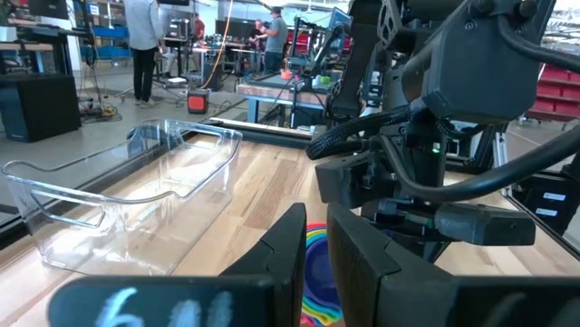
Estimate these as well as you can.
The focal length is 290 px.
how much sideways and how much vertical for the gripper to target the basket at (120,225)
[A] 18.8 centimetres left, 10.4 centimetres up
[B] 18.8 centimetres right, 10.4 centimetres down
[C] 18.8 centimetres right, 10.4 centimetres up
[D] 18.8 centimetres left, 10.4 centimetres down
D
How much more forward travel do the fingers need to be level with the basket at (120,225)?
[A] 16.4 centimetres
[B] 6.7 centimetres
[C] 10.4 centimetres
A
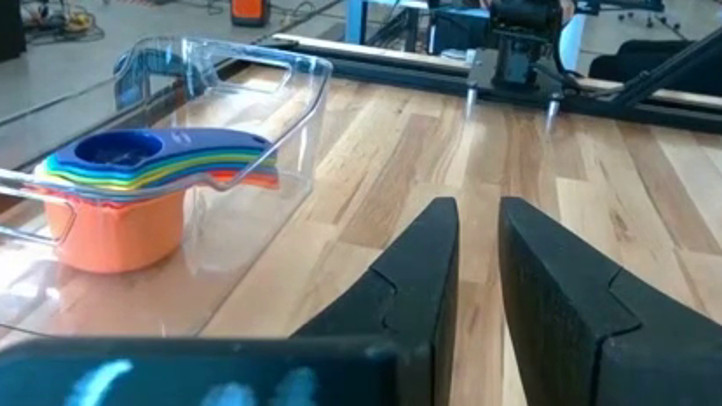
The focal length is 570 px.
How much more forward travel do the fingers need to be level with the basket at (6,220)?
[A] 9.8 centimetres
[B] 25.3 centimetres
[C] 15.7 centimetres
B
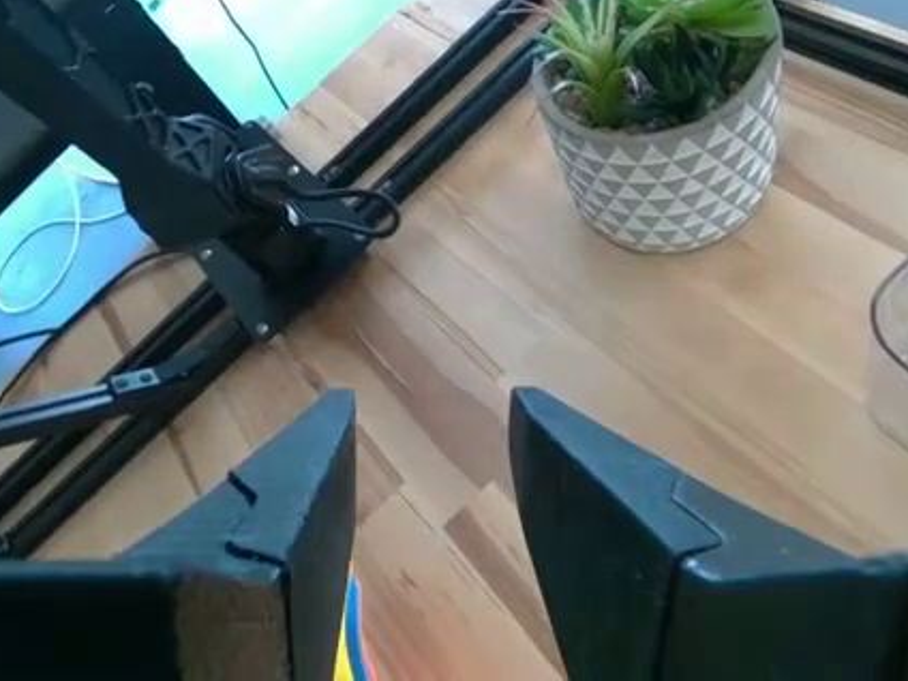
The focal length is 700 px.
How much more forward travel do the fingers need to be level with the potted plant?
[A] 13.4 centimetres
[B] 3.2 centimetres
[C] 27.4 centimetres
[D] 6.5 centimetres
C
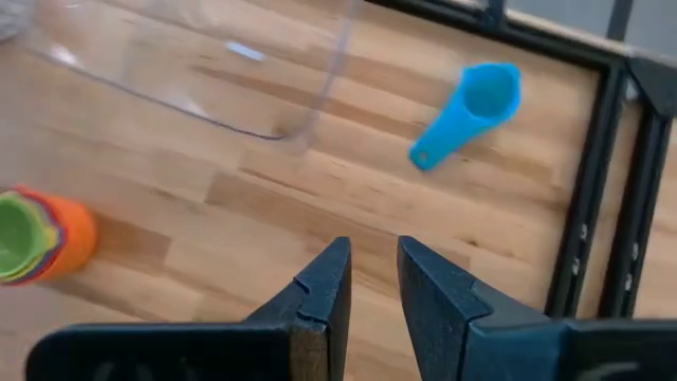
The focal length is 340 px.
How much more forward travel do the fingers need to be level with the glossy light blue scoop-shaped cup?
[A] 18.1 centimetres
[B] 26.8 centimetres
B
